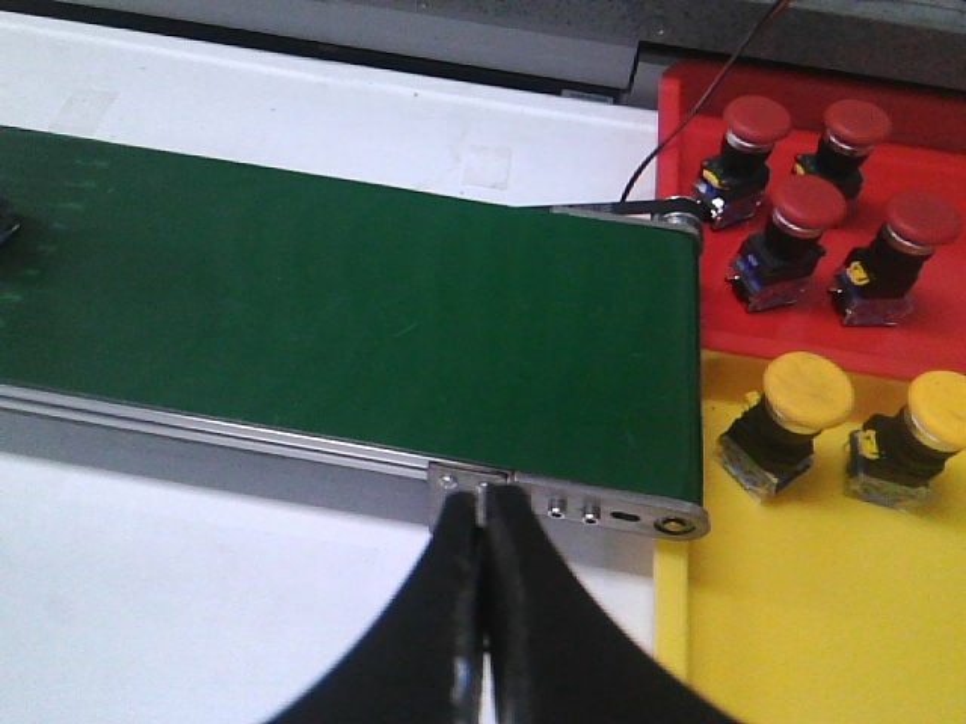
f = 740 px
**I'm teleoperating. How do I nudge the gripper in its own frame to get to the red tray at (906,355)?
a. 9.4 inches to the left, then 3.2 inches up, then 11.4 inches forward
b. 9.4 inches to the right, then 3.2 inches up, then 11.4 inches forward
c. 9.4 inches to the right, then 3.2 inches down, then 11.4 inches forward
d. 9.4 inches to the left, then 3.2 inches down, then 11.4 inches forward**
c.

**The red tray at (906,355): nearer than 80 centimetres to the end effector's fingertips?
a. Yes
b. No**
a.

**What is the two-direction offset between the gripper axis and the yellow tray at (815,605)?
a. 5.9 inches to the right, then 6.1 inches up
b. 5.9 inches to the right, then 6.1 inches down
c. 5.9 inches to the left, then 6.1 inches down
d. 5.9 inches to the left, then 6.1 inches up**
b.

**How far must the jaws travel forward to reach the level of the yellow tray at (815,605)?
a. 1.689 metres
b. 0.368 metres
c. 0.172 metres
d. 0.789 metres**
c.

